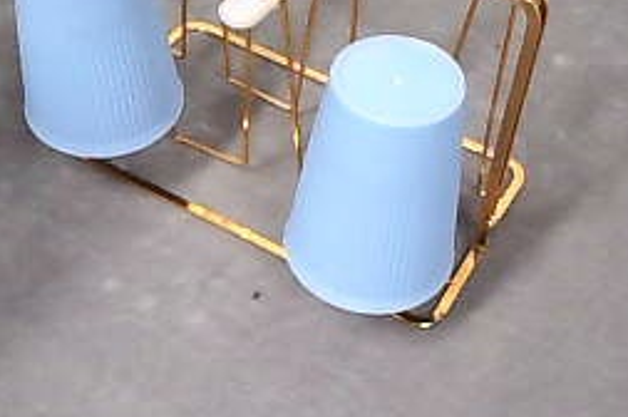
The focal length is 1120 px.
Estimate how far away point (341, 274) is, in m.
0.505
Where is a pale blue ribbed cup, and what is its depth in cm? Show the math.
Pixel: (103, 88)
Endpoints: (17, 32), (163, 17)
Span in pixels = sqrt((163 - 17)^2 + (32 - 17)^2) = 147 px
Physical span: about 6.8 cm
Distance = focal length * physical span / span in pixels = 1120 * 6.8 / 147 = 51.8 cm
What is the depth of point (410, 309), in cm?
56.3
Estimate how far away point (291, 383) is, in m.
0.537
